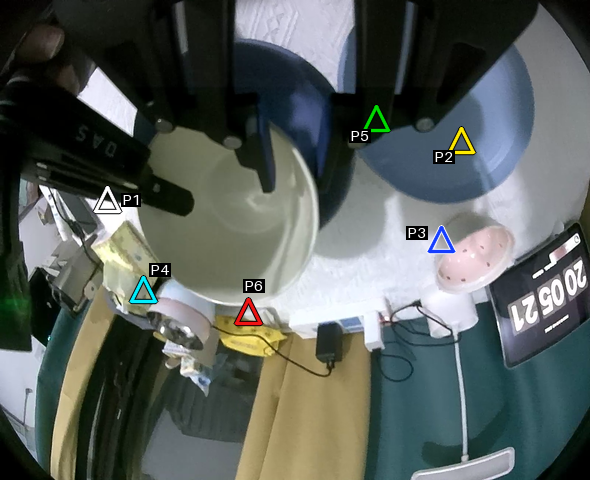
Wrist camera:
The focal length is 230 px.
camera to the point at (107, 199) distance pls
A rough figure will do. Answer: 5 inches
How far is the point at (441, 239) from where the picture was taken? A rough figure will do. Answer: 9 inches
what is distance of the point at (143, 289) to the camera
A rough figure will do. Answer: 12 inches
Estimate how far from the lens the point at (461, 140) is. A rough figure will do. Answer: 6 inches
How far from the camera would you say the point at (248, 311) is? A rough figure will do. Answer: 16 inches
